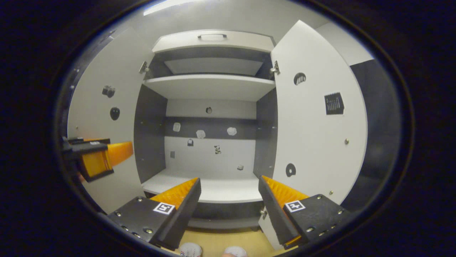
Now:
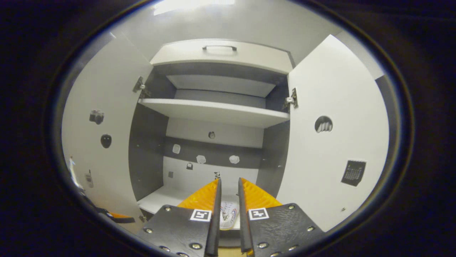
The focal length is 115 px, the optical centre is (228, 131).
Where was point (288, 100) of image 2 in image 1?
[272, 70]
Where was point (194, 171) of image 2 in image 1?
[195, 147]
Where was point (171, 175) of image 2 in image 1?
[173, 155]
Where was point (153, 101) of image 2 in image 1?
[155, 80]
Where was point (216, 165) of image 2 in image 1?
[216, 138]
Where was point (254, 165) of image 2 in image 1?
[251, 136]
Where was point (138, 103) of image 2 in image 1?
[143, 84]
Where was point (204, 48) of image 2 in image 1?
[199, 36]
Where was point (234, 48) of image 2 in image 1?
[224, 35]
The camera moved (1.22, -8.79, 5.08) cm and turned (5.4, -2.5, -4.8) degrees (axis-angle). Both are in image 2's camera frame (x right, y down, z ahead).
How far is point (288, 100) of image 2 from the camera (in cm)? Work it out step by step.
Match in image 1: (272, 70)
Lens distortion: too large to triangulate
Depth ≈ 26.9 cm
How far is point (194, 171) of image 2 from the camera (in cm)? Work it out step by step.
Match in image 1: (195, 147)
Lens distortion: too large to triangulate
Depth ≈ 51.6 cm
